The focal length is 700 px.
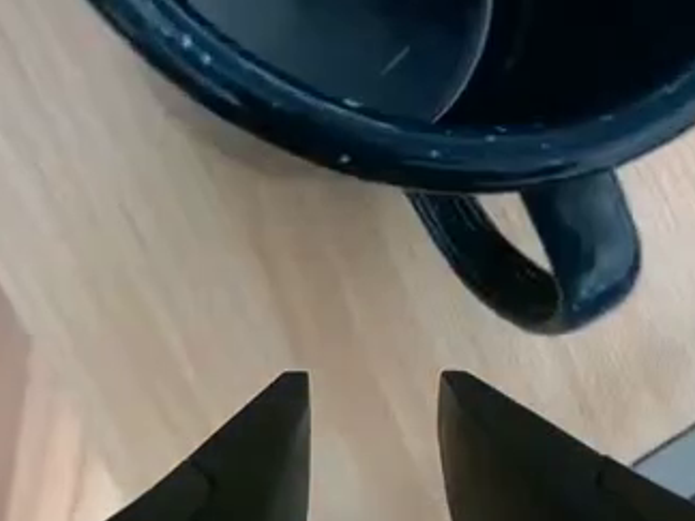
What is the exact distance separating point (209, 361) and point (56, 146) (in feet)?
0.19

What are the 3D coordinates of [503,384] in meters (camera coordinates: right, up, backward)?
(0.039, -0.031, -0.176)

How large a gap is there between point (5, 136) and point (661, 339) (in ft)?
0.55

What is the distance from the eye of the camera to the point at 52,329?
15.1cm

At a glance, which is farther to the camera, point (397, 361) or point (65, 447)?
point (65, 447)

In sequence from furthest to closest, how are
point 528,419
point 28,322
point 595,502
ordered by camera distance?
point 28,322 → point 528,419 → point 595,502

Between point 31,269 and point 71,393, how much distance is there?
29 mm

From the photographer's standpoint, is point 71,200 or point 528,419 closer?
point 528,419

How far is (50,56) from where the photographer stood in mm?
150

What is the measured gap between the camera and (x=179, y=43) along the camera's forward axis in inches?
3.01

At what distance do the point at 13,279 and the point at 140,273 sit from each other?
0.03 m

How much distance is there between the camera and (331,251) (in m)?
0.17

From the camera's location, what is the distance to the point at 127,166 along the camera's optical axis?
0.15 m

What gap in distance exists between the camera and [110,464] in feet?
0.51

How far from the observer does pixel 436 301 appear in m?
0.17

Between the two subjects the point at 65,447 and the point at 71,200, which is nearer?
the point at 71,200

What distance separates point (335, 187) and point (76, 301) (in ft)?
0.21

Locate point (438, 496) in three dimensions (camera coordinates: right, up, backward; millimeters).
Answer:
(23, -59, -173)

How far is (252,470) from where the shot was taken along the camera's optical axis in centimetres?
7.1

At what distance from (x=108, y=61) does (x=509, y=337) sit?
0.12 m

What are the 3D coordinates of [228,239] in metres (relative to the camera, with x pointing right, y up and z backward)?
(-0.028, 0.005, -0.160)

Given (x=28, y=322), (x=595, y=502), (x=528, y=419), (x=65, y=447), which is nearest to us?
(x=595, y=502)

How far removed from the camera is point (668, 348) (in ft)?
0.61
